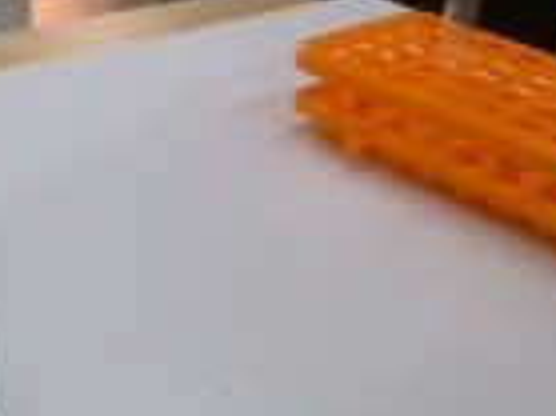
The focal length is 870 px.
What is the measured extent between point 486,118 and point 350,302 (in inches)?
4.67

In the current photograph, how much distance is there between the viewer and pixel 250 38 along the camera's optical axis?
0.610 m

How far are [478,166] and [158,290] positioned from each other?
177mm

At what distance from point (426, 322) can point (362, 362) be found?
0.128 feet

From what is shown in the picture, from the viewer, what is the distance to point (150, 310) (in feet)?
1.083

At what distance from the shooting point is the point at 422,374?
313mm

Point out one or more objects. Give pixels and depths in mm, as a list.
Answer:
- orange rack (546, 134): 397 mm

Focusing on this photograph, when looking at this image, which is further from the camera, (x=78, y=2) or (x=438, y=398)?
(x=78, y=2)

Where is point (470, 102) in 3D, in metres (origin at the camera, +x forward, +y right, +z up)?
(0.422, 0.094, 0.051)

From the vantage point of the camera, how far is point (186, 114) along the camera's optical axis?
49.0 centimetres

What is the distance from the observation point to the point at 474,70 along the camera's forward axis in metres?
0.463

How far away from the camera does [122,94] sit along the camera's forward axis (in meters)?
0.502

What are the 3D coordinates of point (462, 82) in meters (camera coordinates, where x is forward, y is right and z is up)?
(0.445, 0.095, 0.064)

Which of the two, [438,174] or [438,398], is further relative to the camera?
[438,174]

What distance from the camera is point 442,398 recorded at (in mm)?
303

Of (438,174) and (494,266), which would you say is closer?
(494,266)

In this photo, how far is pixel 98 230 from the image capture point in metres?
0.377

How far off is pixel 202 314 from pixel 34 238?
0.084 meters
